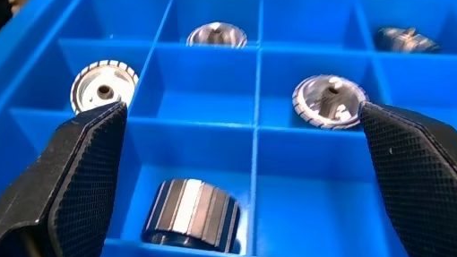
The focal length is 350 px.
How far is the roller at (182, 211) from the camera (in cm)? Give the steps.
True size ≈ 3.3 cm
Edge pixels: (151, 208), (239, 219)
Size in pixels = √((239 − 151)² + (219 − 208)²) = 89 px
Distance = focal length × true size ÷ size in pixels = 350 × 3.3 ÷ 89 = 13.0 cm
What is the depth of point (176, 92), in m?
0.19
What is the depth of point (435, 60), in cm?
16.1
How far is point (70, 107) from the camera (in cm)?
18.8
